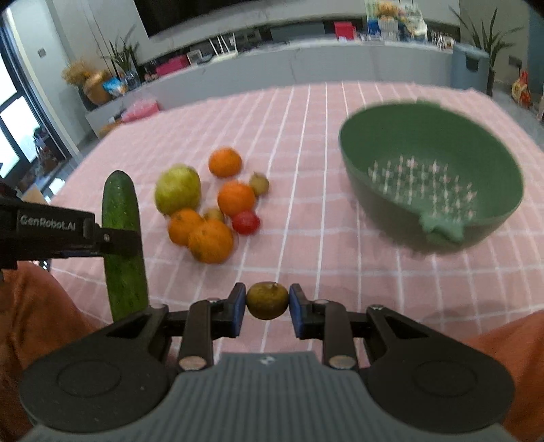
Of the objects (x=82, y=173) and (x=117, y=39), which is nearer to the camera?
(x=82, y=173)

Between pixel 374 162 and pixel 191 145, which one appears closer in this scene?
pixel 374 162

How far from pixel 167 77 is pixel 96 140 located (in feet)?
4.084

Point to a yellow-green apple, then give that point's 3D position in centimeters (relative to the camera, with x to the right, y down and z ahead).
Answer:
(177,194), at (-10.9, -4.3, 28.9)

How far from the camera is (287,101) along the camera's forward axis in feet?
1.601

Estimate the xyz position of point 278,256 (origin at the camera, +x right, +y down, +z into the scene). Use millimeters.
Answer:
(9, 26, 254)

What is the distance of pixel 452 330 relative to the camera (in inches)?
6.41

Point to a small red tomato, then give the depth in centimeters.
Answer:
(245,222), 26.8 centimeters

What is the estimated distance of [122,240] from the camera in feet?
0.528

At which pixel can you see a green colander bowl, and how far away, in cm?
(432, 177), 27.1 cm

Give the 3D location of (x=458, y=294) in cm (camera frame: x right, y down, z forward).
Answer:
(17.2, 5.9, 17.9)

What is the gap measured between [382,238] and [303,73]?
5.354ft

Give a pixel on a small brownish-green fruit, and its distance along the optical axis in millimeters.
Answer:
[268, 301], 121 millimeters

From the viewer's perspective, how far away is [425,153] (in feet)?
0.897

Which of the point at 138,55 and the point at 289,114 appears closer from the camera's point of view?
the point at 289,114

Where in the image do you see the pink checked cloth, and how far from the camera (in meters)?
(306, 238), 0.260 meters

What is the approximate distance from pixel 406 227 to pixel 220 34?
207.0 cm

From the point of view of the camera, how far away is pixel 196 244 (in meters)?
0.246

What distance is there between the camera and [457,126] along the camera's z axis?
0.219m

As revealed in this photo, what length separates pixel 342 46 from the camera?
4.104ft

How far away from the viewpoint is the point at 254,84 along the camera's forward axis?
1.595 metres

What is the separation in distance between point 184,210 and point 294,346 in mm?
188

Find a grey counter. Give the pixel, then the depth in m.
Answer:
[306, 65], 1.417 m
